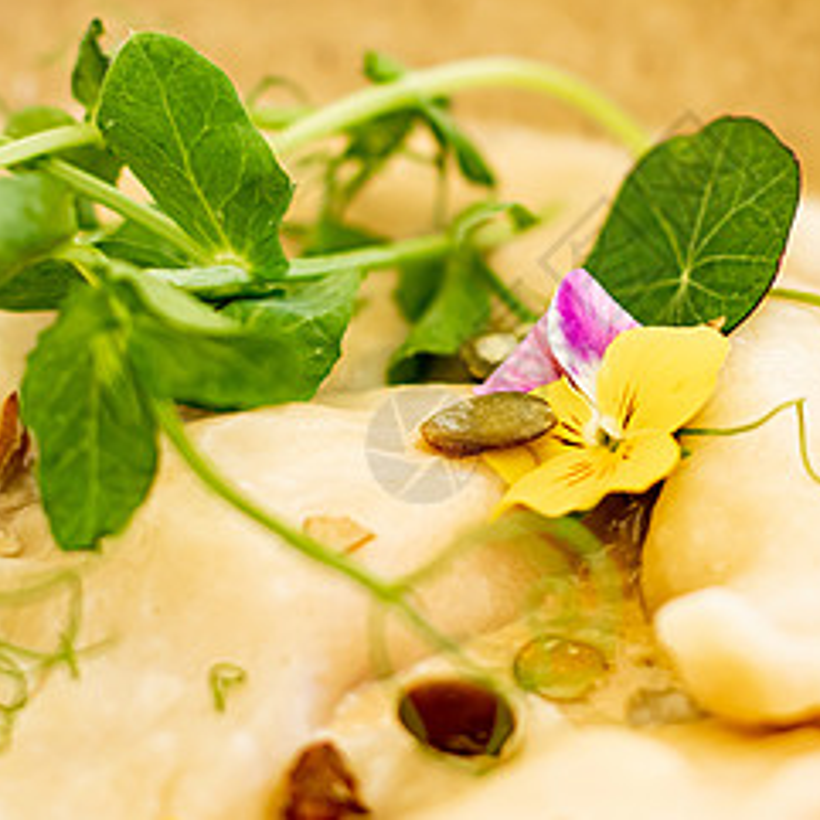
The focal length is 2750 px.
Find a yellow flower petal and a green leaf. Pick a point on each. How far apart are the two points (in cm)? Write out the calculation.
Yellow flower petal: at (593, 474), depth ≈ 24.6 cm
Green leaf: at (90, 423), depth ≈ 22.9 cm
Gap across the image ≈ 4.3 cm
Depth gap = 24.6 − 22.9 = 1.7 cm
Distance = √(gap across the image² + depth gap²) = √(4.3² + 1.7²) = 4.6 cm
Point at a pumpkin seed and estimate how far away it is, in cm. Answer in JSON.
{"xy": [488, 423], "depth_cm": 25.0}
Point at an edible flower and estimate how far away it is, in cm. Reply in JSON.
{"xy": [603, 403], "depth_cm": 24.9}
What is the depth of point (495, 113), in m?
0.353
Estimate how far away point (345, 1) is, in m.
0.355
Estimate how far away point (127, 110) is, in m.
0.253
